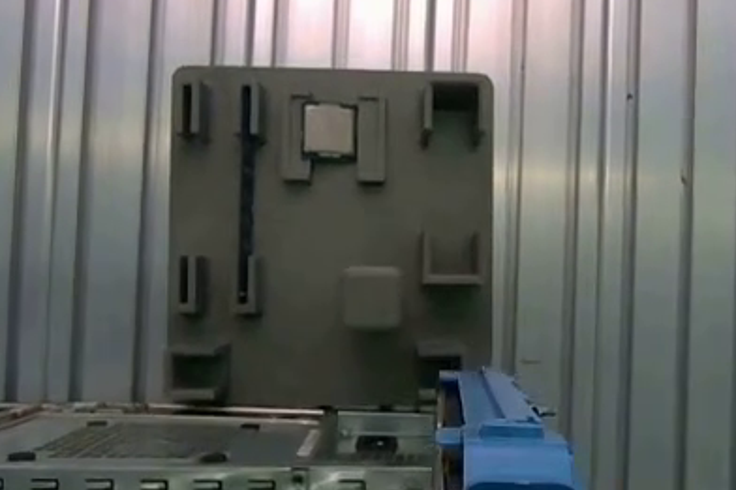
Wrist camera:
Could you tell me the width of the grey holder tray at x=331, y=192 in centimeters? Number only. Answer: 20.4
